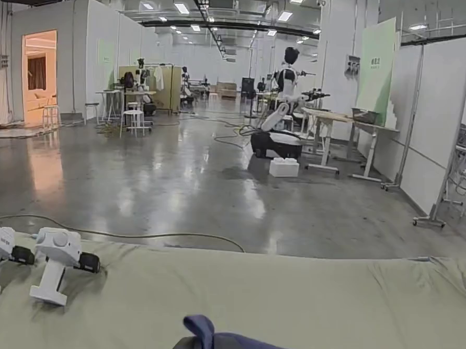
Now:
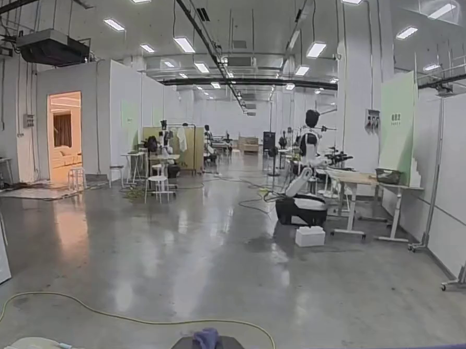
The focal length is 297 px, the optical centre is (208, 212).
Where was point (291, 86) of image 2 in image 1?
[272, 33]
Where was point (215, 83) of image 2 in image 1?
[195, 26]
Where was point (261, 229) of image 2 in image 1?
[236, 161]
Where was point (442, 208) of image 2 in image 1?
[416, 149]
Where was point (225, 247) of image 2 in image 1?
[199, 175]
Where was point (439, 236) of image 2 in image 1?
[412, 176]
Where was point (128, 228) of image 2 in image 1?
[102, 158]
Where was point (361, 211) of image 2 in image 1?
[336, 152]
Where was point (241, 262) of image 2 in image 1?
[215, 187]
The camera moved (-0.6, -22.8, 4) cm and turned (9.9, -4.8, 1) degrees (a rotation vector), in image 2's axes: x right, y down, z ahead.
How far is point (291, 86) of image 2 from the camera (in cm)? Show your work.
In image 1: (272, 33)
Lens distortion: too large to triangulate
Depth by eye ≈ 648.0 cm
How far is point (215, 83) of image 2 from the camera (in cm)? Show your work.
In image 1: (195, 26)
Lens distortion: too large to triangulate
Depth by eye ≈ 679.7 cm
